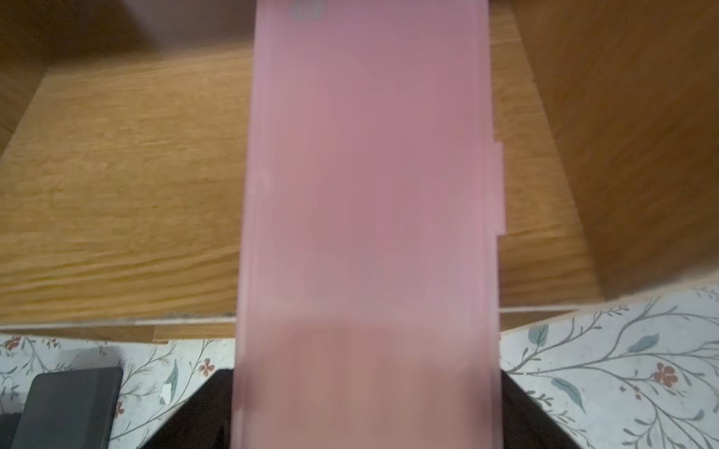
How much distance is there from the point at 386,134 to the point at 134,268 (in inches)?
5.05

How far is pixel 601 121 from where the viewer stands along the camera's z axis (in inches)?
4.35

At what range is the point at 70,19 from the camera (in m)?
0.214

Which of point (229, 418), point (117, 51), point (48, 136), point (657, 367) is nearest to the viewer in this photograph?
point (229, 418)

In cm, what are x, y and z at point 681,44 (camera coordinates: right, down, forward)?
(8.6, -4.5, 8.1)

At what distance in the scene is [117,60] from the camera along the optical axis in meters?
0.195

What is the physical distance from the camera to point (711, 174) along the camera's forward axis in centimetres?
7.5

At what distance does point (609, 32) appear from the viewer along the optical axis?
0.106m

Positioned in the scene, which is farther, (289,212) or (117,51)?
(117,51)

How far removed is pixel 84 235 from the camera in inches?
5.83

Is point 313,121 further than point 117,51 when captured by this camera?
No

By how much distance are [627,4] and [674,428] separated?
292mm

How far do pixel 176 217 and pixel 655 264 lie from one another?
18.4cm

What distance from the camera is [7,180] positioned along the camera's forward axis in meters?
0.168

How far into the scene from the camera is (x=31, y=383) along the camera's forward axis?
28.5 centimetres

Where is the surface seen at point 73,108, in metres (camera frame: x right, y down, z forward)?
(-0.175, -0.066, 0.183)

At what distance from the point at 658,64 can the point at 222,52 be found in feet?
0.669

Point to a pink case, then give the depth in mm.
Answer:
[364, 183], 88 mm
